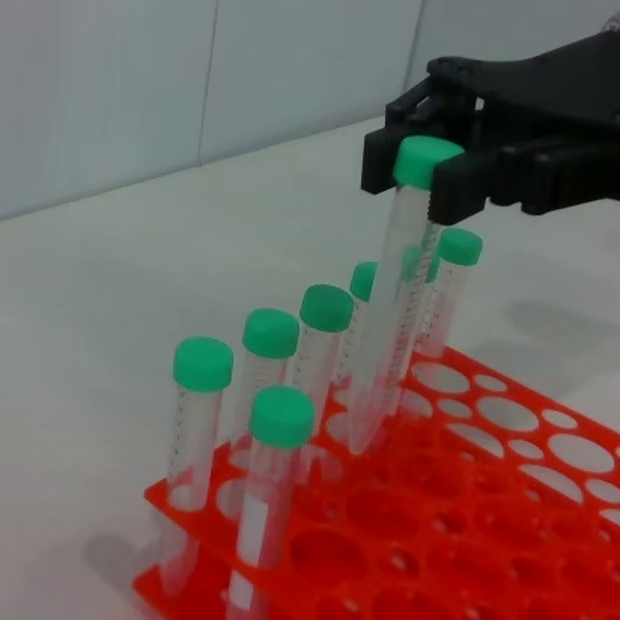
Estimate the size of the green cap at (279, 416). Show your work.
Physical size ≈ 2.0 cm
Edge pixels: (251, 412), (312, 421)
Apparent size = √((312 − 251)² + (421 − 412)²) = 62 px
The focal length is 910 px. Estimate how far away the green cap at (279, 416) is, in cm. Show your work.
Depth = focal length × physical size / apparent size = 910 × 2.0 / 62 = 29.4 cm
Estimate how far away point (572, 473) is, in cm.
40.4
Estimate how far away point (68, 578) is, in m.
0.38
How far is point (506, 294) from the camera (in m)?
0.68
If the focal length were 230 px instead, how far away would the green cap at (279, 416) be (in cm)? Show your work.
Depth = focal length × physical size / apparent size = 230 × 2.0 / 62 = 7.4 cm
